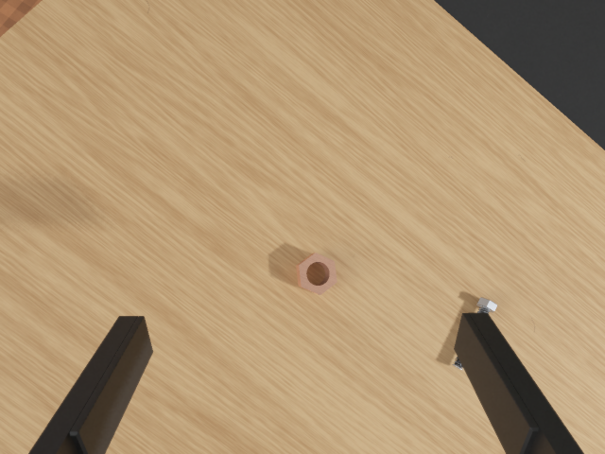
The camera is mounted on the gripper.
Question: Hey, is the hand aimed at the point at [436, 52] to within about 5 centimeters? Write 1 for yes and 0 for no.
Answer: 0

Question: From the tips of the fingers, how far forward along the approach axis is the nut @ [328, 273]? Measure in centimeters. Reply in plain English.
Answer: It's 7.2 centimeters.

Question: Given the gripper's current pointing direction, how far ahead of the fingertips is the point at [436, 52]? Measure in centimeters. Reply in plain English.
Answer: Approx. 16.4 centimeters.

